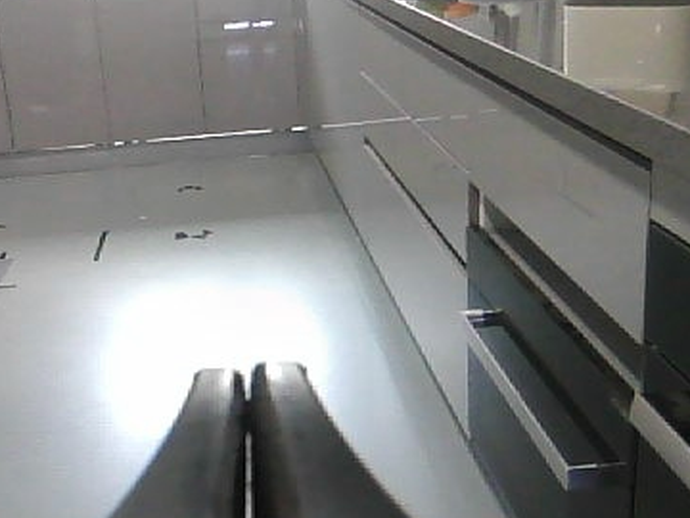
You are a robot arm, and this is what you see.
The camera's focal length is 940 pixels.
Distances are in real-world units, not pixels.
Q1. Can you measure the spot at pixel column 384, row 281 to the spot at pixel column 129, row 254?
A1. About 0.9 metres.

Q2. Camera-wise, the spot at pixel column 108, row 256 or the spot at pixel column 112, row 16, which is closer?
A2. The nearer one is the spot at pixel column 108, row 256.

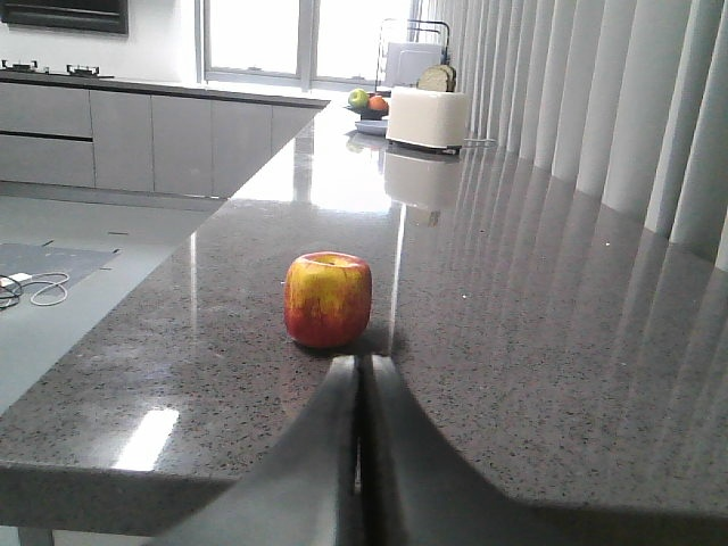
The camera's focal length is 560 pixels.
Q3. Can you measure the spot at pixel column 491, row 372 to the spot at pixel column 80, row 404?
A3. About 0.3 metres.

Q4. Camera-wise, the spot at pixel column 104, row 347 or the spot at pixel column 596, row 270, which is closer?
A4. The nearer one is the spot at pixel column 104, row 347.

